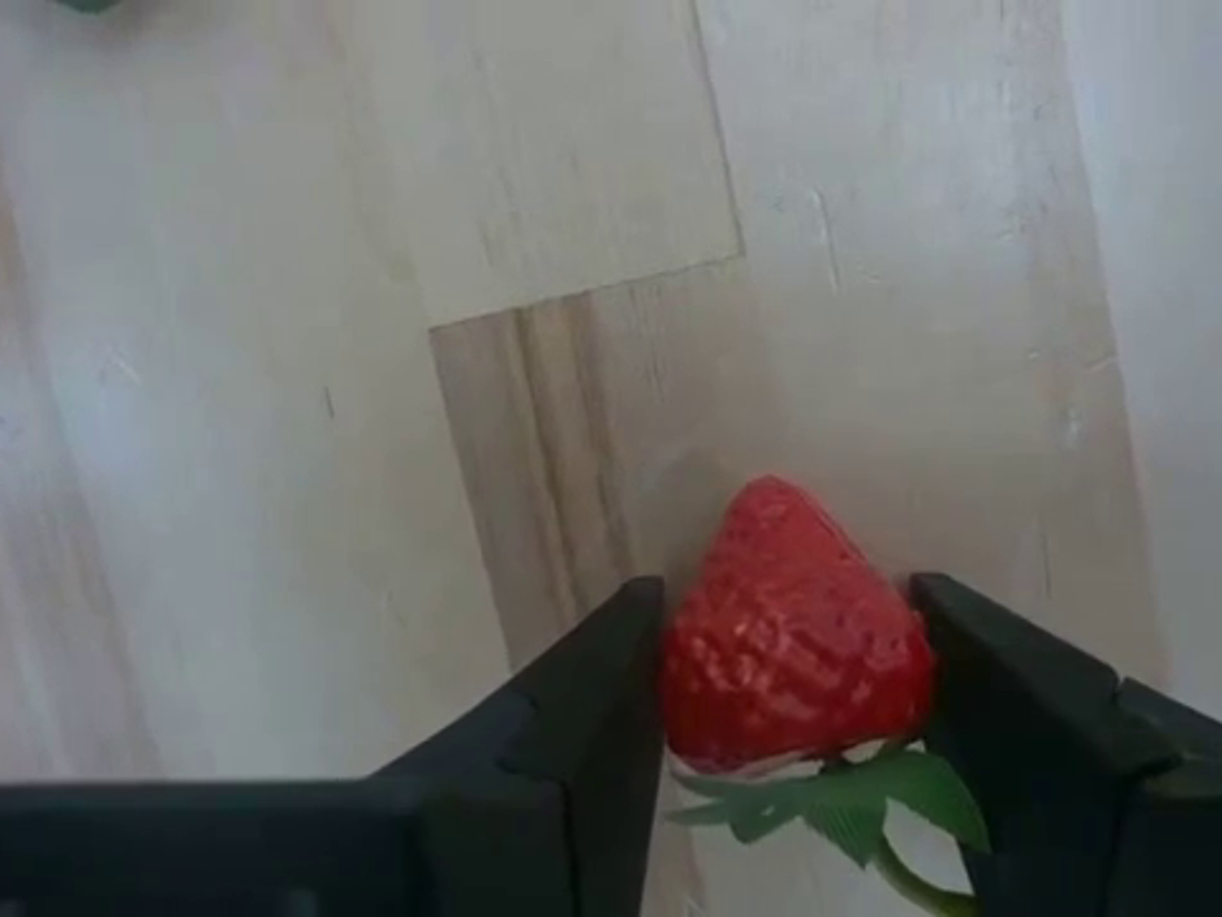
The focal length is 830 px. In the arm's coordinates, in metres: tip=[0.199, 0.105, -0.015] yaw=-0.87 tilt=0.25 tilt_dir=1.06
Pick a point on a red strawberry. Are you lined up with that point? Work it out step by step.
Red strawberry: pixel (798, 650)
Spot straight below the gripper: (789, 604)
Offset right in the picture ≈ 0.001 m
Offset up in the picture ≈ 0.001 m
Picture right, in the arm's axes = (cos(yaw), sin(yaw)) = (cos(-0.87), sin(-0.87)) = (0.645, -0.764)
Picture up, in the arm's axes = (-sin(yaw), cos(yaw)) = (0.764, 0.645)
Move = offset right × picture right + offset up × picture up = 0.001 × (0.645, -0.764) + 0.001 × (0.764, 0.645) = (0.001, 0.000) m
Target = tip + move = (0.199, 0.105) + (0.001, 0.000) = (0.200, 0.105) m
Distance to move = √(0.001² + 0.000²) = 0.001 m
Lined up (within 0.02 m)? 0.001 < 0.02, so yes
